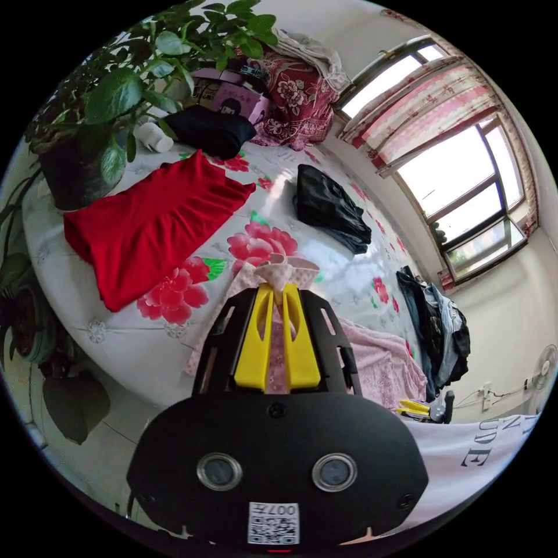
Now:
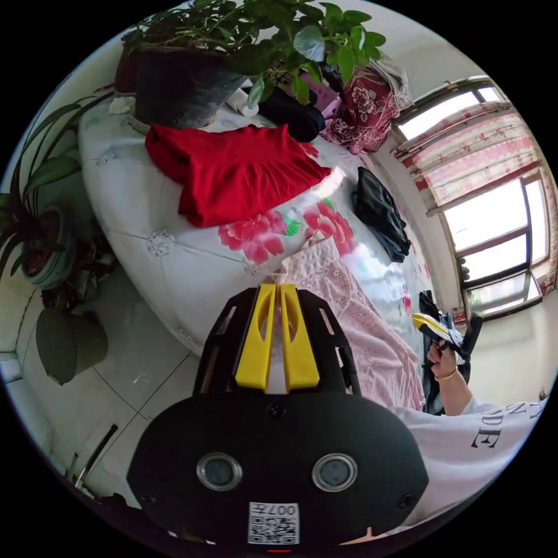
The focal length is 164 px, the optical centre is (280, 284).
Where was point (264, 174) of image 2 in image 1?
[173, 223]
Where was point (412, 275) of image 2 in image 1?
[384, 257]
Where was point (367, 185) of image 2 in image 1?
[307, 184]
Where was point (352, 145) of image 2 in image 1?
[292, 141]
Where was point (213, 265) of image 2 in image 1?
[141, 340]
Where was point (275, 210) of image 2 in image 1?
[193, 257]
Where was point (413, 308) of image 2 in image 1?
[391, 292]
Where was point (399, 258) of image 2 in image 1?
[361, 249]
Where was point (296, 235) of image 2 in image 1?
[222, 275]
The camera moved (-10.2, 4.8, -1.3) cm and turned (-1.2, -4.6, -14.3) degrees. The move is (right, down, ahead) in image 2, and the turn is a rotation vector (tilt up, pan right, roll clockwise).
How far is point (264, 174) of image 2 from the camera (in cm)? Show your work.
In image 1: (173, 223)
Lens distortion: too large to triangulate
Depth by eye: about 25.8 cm
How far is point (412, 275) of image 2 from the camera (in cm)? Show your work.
In image 1: (384, 257)
Lens distortion: too large to triangulate
Depth by eye: about 80.7 cm
